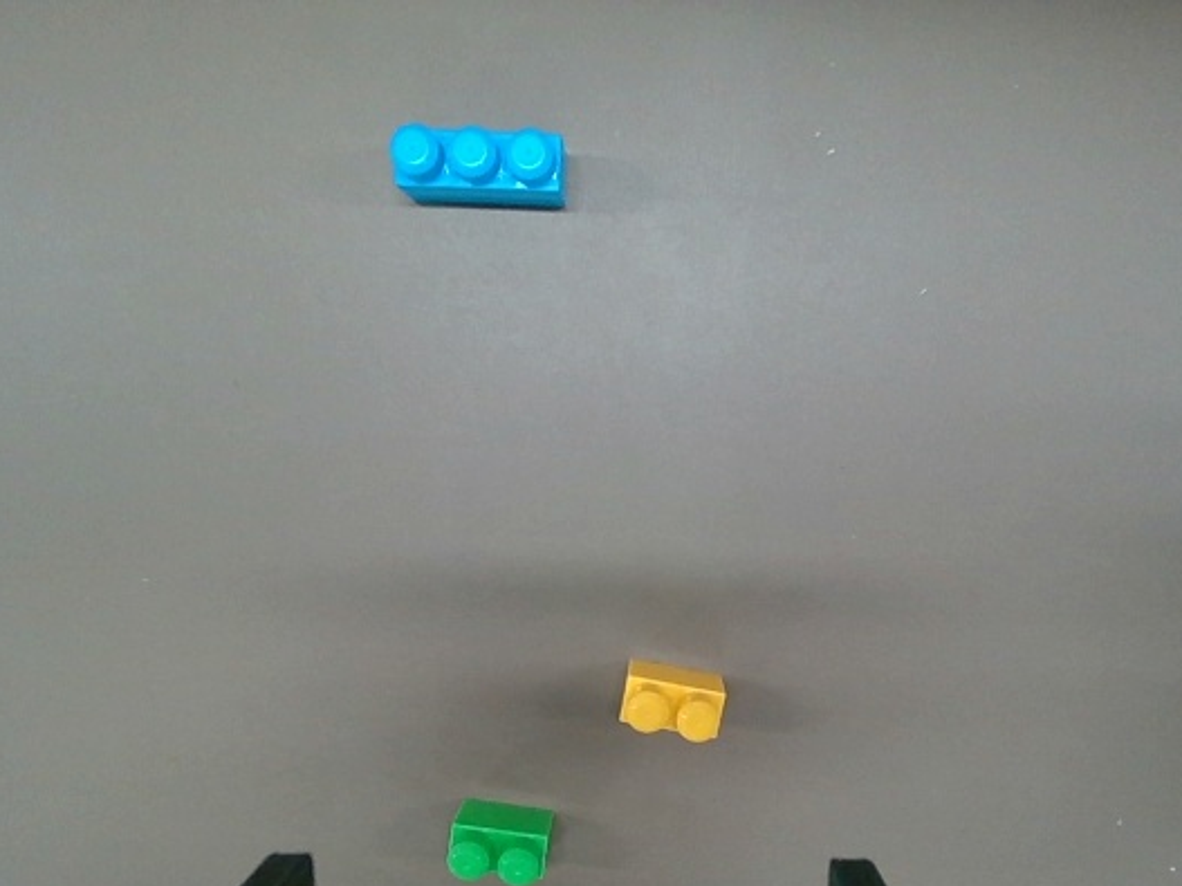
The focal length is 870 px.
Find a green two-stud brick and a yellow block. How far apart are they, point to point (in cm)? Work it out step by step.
Green two-stud brick: pixel (503, 842), depth ≈ 55.5 cm
Yellow block: pixel (673, 700), depth ≈ 53.9 cm
Offset in the image plane ≈ 14.3 cm
Depth offset = 55.5 - 53.9 = 1.6 cm
Distance = √(offset in the image plane² + depth offset²) = √(14.3² + 1.6²) = 14.4 cm
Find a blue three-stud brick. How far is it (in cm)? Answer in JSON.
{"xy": [481, 162], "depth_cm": 47.8}
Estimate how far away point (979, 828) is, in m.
0.596
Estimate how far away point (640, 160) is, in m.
0.524
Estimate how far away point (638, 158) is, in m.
0.524
